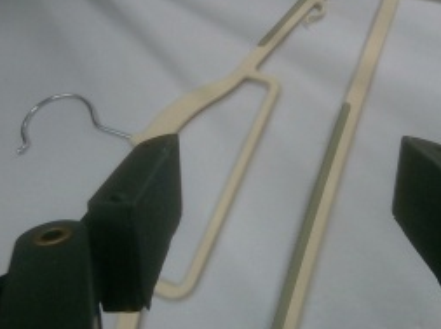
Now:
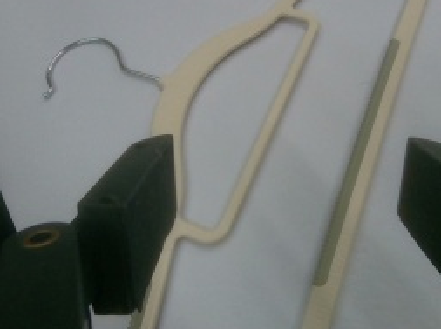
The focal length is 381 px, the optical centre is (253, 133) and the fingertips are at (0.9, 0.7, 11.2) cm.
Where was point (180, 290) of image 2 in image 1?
out of view
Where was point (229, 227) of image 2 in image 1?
[194, 282]
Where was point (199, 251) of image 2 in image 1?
[166, 306]
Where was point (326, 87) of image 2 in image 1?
[285, 147]
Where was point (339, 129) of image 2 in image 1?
[296, 187]
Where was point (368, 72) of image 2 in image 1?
[323, 133]
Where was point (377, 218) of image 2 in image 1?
[328, 271]
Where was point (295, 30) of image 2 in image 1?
[258, 91]
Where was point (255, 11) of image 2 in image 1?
[221, 71]
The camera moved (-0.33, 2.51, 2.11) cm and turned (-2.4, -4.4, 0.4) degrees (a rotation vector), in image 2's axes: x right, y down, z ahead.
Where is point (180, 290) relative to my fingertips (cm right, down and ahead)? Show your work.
Same point in image 1: out of view, so can't triangulate
Depth by eye ~ 17.4 cm
Right of the camera = (x - centre x) * depth / focal length = (180 - 253) * 17.4 / 381 = -3.3 cm
Down from the camera = (y - centre y) * depth / focal length = (290 - 133) * 17.4 / 381 = 7.2 cm
Offset = (right, down, depth) - fingertips = (-3.3, 7.2, 17.4) - (0.9, 0.7, 11.2) = (-4.2, 6.5, 6.2) cm
Between the fingers? no
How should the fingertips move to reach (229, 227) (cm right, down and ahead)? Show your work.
Same point in image 1: (194, 282)
Lens distortion: small
Without the rotation = (194, 282) rotated by (2.4, 4.4, -0.4) degrees = (225, 263)
Disparity in y = 263 - 227 = 36 px
Pixels from centre = 263 - 133 = 130 px
Depth = (focal length * move down - pixels from centre * move ahead) / disparity = (381 * 2.51 - 130 * 2.11) / 36 = (956.31 - 274.3) / 36 = 682.01 / 36 = 18.9 cm
Right of the camera = (x - centre x) * depth / focal length = (229 - 253) * 18.9 / 381 = -1.2 cm
Down from the camera = (y - centre y) * depth / focal length = (227 - 133) * 18.9 / 381 = 4.7 cm
Offset = (right, down, depth) - fingertips = (-1.2, 4.7, 18.9) - (0.9, 0.7, 11.2) = (-2.1, 4.0, 7.7) cm
Between the fingers? no
